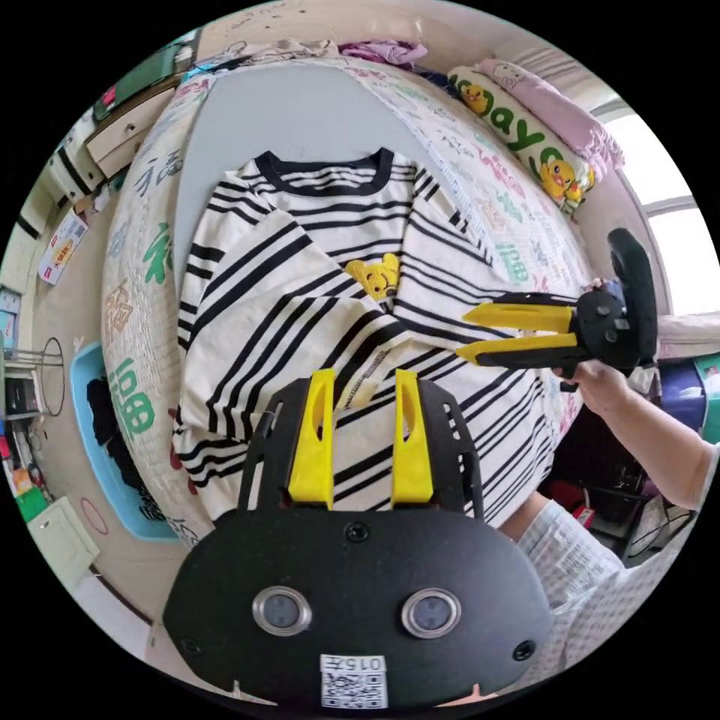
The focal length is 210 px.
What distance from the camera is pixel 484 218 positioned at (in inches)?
12.67

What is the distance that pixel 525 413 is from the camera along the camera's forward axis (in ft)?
0.969

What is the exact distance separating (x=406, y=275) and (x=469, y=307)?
0.101 meters

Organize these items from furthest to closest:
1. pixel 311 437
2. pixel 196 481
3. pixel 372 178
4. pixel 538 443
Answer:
1. pixel 538 443
2. pixel 372 178
3. pixel 196 481
4. pixel 311 437

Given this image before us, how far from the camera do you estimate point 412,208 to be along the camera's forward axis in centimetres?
24.2

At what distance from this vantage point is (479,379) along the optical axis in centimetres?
25.8

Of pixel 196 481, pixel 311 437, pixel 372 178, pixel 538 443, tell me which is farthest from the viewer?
pixel 538 443

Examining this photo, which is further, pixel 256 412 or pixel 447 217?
pixel 447 217

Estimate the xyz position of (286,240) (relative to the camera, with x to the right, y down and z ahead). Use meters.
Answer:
(-0.079, -0.133, 0.189)

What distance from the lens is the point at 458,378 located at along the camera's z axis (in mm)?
246

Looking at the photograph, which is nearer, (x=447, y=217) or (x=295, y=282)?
(x=295, y=282)

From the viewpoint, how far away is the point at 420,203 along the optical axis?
0.805ft

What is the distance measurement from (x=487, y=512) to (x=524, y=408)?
0.186 metres

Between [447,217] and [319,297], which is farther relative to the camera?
[447,217]

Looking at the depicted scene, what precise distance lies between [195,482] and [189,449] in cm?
3.8

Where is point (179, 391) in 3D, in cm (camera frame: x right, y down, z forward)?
(-17.8, 2.2, 15.9)

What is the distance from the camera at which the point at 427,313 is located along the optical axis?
236 mm

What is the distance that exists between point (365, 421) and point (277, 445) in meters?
0.138

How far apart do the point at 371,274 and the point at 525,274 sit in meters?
0.380

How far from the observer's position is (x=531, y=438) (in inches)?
11.92

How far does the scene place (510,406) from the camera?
280mm

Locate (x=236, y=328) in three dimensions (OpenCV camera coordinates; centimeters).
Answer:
(-11.7, -3.6, 17.4)

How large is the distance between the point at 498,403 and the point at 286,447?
301 millimetres
